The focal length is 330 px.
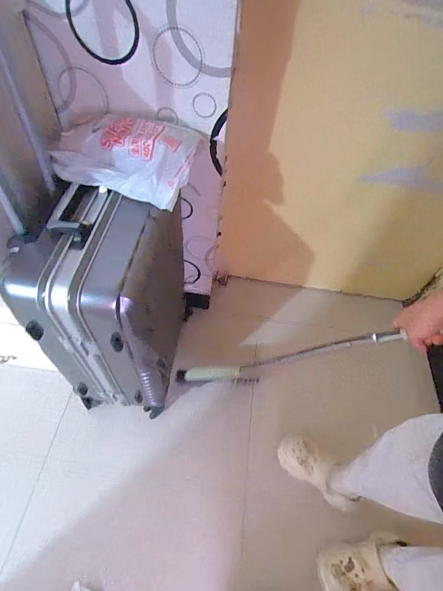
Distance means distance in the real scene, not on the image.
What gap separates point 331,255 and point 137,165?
0.82 metres

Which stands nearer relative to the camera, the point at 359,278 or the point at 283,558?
the point at 283,558

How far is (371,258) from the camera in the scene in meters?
1.22

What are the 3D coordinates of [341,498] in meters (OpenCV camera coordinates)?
(0.331, 0.560, 0.907)

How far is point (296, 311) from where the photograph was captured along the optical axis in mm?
1352

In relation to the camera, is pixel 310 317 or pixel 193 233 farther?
pixel 310 317

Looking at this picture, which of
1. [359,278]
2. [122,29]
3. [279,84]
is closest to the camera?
[122,29]

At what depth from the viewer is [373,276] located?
1283mm

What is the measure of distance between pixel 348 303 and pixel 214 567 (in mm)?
995

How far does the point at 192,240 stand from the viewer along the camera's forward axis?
102.3 centimetres

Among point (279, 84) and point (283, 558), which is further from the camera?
point (283, 558)

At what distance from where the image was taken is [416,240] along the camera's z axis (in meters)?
1.15

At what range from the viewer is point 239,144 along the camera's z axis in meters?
0.88

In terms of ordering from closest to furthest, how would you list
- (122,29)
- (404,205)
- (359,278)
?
(122,29)
(404,205)
(359,278)

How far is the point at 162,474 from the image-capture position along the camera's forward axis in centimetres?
97.1

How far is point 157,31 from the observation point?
1.930 feet

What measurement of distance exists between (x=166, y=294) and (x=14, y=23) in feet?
2.74

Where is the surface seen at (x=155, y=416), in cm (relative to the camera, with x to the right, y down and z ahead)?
(-20.9, 38.3, 103.9)

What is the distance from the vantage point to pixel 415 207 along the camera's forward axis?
41.10 inches

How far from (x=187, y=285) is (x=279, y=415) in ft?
1.79

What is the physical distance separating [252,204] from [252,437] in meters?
0.75

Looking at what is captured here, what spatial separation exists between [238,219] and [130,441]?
2.591 ft

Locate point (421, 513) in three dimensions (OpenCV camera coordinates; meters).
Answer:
(0.410, 0.445, 0.673)
